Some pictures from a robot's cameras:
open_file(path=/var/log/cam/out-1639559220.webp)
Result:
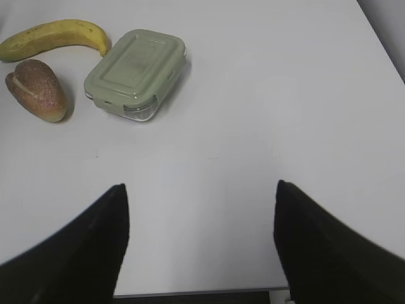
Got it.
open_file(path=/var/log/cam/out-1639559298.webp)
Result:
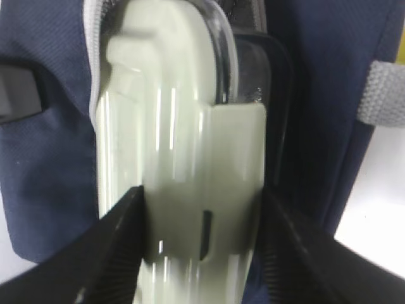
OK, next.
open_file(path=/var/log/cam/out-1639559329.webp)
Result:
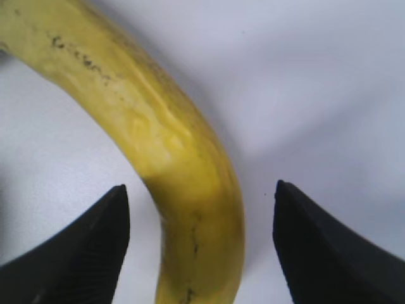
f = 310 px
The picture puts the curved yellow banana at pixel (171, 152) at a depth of 4.3 inches.
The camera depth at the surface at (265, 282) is 6.2 inches.
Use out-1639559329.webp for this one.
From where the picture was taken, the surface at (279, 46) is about 6.1 inches away.
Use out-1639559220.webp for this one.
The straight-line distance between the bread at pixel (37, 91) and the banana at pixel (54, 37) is 6.1 inches.
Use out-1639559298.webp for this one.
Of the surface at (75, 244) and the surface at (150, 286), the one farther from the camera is the surface at (150, 286).
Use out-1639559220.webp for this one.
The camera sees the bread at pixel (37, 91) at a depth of 16.0 inches.
